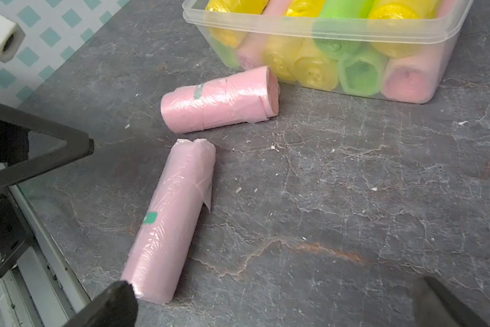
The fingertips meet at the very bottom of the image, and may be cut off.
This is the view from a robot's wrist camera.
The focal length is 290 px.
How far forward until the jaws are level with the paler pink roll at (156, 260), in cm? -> 11.2 cm
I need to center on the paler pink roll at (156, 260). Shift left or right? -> left
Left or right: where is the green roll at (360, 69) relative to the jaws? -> right
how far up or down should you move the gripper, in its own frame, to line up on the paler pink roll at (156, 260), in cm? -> 10.6 cm down
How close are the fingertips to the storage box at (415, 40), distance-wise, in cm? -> 19.6 cm
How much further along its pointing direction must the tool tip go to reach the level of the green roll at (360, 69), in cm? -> 21.2 cm
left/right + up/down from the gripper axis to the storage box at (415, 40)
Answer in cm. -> 10.3 cm right; 5.1 cm up
